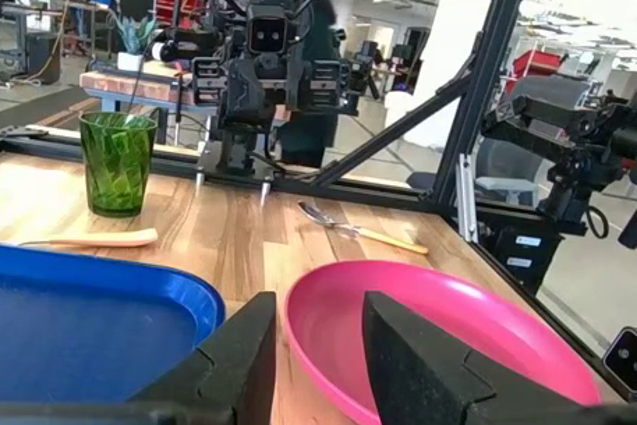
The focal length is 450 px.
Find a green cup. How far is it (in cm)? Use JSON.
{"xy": [117, 133], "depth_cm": 51.6}
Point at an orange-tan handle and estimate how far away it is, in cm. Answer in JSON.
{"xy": [365, 232], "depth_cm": 64.4}
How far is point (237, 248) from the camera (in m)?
0.537
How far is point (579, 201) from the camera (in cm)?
80.7
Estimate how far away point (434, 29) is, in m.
4.297
